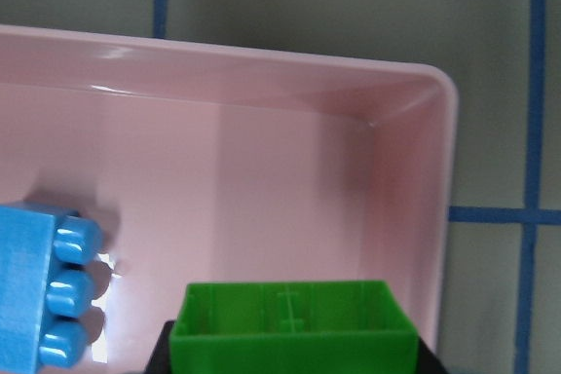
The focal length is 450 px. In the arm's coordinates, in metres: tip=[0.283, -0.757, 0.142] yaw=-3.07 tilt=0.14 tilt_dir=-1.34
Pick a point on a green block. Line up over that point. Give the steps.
Green block: at (294, 347)
Where the gripper would land: (285, 342)
Gap right in the picture ≈ 0.001 m
Gap up in the picture ≈ 0.012 m
Picture right, in the arm's axes = (cos(yaw), sin(yaw)) = (cos(-3.07), sin(-3.07)) = (-0.997, -0.072)
Picture up, in the arm's axes = (-sin(yaw), cos(yaw)) = (0.072, -0.997)
Move = gap right * picture right + gap up * picture up = 0.001 * (-0.997, -0.072) + 0.012 * (0.072, -0.997) = (0.000, -0.012) m
Target = tip + move = (0.283, -0.757) + (0.000, -0.012) = (0.283, -0.769) m
Length of the move = sqrt(0.000^2 + (-0.012)^2) = 0.012 m
Lined up already (within 0.02 m)? 0.012 < 0.02, so yes
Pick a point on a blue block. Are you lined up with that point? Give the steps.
Blue block: at (40, 303)
Where the gripper would land: (285, 342)
Gap right in the picture ≈ -0.140 m
Gap up in the picture ≈ -0.009 m, ignoring height (the point only appears above the landing spot because of the viewpoint)
Picture right, in the arm's axes = (cos(yaw), sin(yaw)) = (cos(-3.07), sin(-3.07)) = (-0.997, -0.072)
Picture up, in the arm's axes = (-sin(yaw), cos(yaw)) = (0.072, -0.997)
Move = gap right * picture right + gap up * picture up = -0.140 * (-0.997, -0.072) + (-0.009) * (0.072, -0.997) = (0.139, 0.019) m
Target = tip + move = (0.283, -0.757) + (0.139, 0.019) = (0.422, -0.738) m
Length of the move = sqrt(0.139^2 + 0.019^2) = 0.140 m
Lined up (within 0.02 m)? 0.140 >= 0.02, so no
